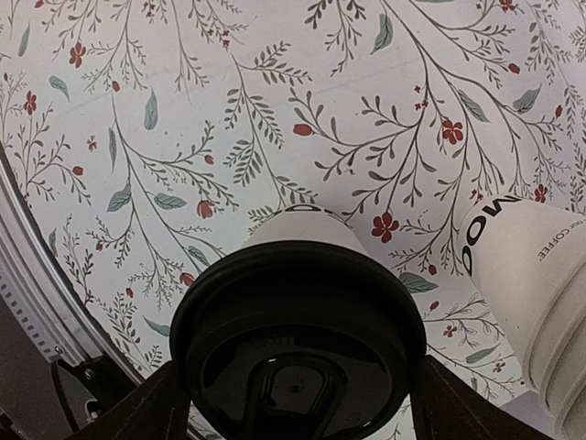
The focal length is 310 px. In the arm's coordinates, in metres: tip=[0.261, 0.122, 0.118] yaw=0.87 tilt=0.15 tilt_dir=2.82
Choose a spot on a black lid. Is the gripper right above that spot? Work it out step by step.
Black lid: pixel (298, 336)
Spot straight below the gripper: (298, 377)
Error right in the picture ≈ 0.001 m
Error up in the picture ≈ 0.024 m
Picture right, in the arm's axes = (cos(yaw), sin(yaw)) = (cos(0.87), sin(0.87)) = (0.645, 0.764)
Picture up, in the arm's axes = (-sin(yaw), cos(yaw)) = (-0.764, 0.645)
Move = error right * picture right + error up * picture up = 0.001 * (0.645, 0.764) + 0.024 * (-0.764, 0.645) = (-0.018, 0.016) m
New position = tip + move = (0.261, 0.122) + (-0.018, 0.016) = (0.243, 0.138) m
Distance to move = sqrt((-0.018)^2 + 0.016^2) = 0.024 m
Lined up (within 0.02 m)? 0.024 >= 0.02, so no
